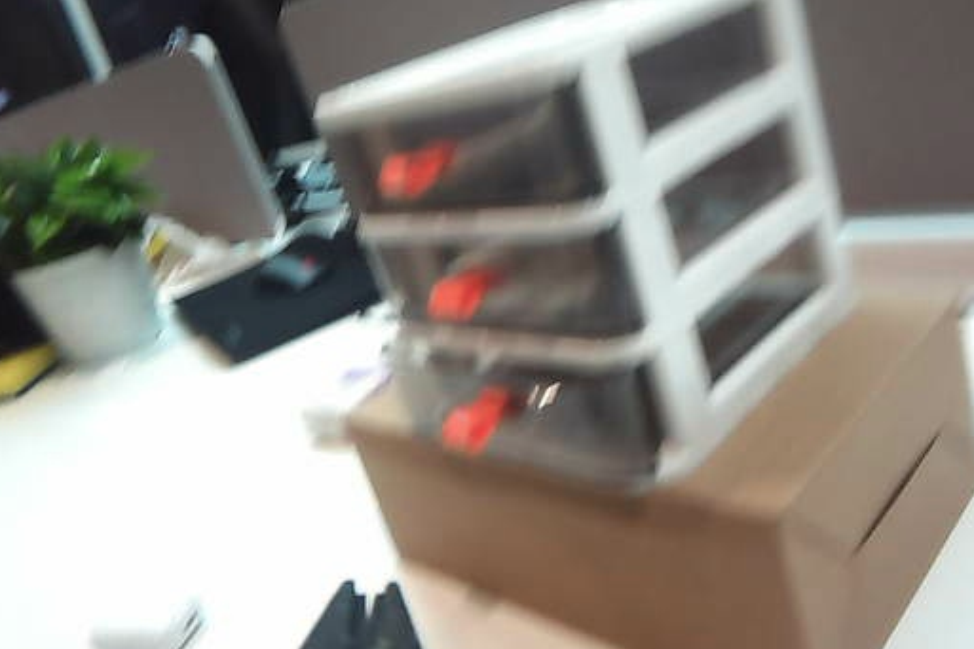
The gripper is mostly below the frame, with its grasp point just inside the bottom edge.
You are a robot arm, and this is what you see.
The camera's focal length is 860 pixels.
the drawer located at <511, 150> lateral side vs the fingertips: right
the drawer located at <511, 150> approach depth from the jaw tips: 20.2 cm
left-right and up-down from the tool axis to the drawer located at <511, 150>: right by 2.4 cm; down by 3.0 cm
